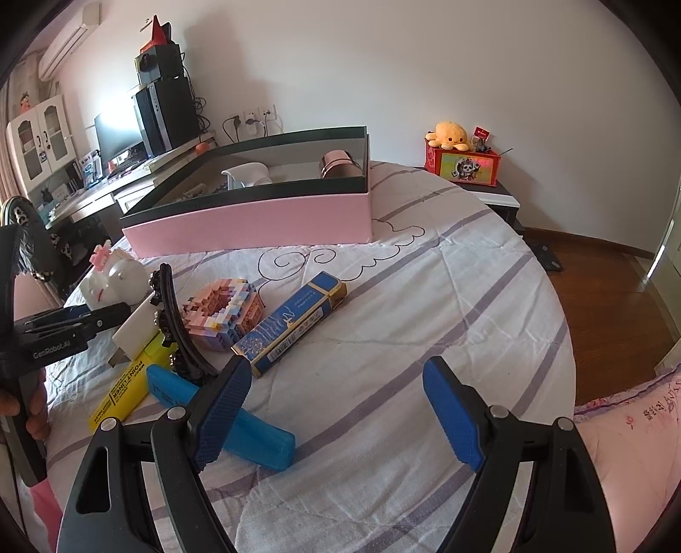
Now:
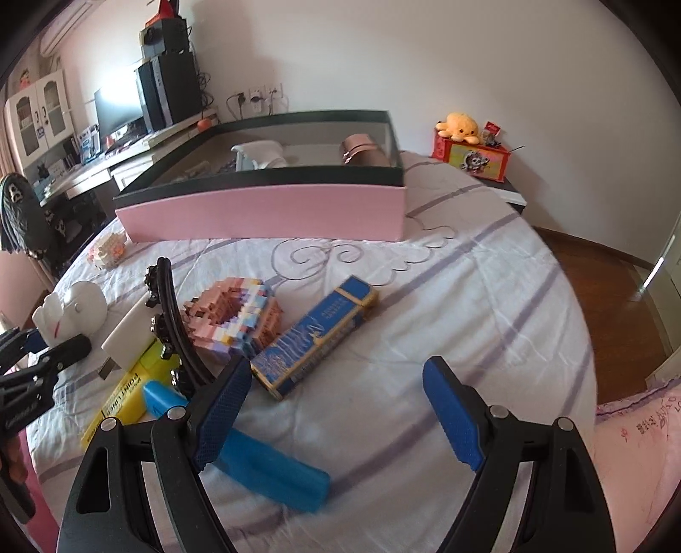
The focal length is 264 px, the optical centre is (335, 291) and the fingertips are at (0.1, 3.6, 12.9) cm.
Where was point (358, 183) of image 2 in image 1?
[327, 193]
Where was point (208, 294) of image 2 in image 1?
[202, 293]
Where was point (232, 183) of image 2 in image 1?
[223, 201]
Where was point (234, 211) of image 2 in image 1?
[225, 225]
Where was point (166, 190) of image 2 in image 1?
[166, 210]
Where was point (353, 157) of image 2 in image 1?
[328, 171]
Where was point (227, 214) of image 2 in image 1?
[219, 228]
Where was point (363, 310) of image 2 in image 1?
[331, 300]
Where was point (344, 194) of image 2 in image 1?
[316, 204]
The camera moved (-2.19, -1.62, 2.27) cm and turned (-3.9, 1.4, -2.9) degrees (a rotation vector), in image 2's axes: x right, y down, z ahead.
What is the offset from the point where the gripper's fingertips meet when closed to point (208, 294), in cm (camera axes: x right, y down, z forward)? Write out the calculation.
Same point in image 1: (202, 293)
Lens distortion: small
Without the rotation = (202, 293) rotated by (3.9, -1.4, 2.9) degrees = (194, 268)
Disparity in y = 268 - 294 = -26 px
Pixels from centre = 268 - 291 = -23 px
Depth = (focal length × move down - pixels from centre × move ahead) / disparity = (264 × (-1.62) - (-23) × 2.27) / (-26) = (-427.68 - (-52.21)) / (-26) = -375.47 / (-26) = 14.4 cm
Right of the camera ≈ -7.5 cm
Down from the camera ≈ 0.2 cm
Offset = (right, down, depth) - fingertips = (-7.5, 0.2, 14.4) - (0.1, 3.6, 12.9) = (-7.6, -3.4, 1.5) cm
Between the fingers? no
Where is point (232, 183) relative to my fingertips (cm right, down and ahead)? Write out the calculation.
Same point in image 1: (223, 201)
Lens distortion: too large to triangulate
Depth ≈ 16.9 cm
Right of the camera ≈ -7.5 cm
Down from the camera ≈ -7.9 cm
Offset = (right, down, depth) - fingertips = (-7.5, -7.9, 16.9) - (0.1, 3.6, 12.9) = (-7.6, -11.5, 4.0) cm
Between the fingers? no
